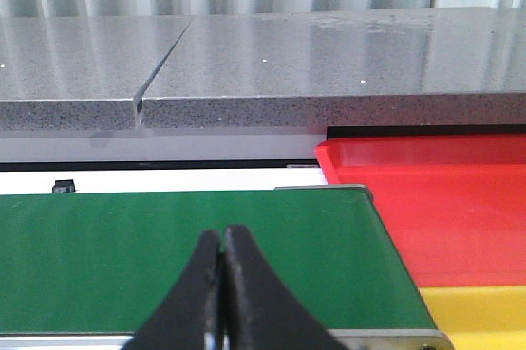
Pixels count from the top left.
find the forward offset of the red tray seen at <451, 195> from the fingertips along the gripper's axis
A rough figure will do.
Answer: Roughly 32 centimetres ahead of the tips.
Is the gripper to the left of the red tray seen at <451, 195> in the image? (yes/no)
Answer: yes
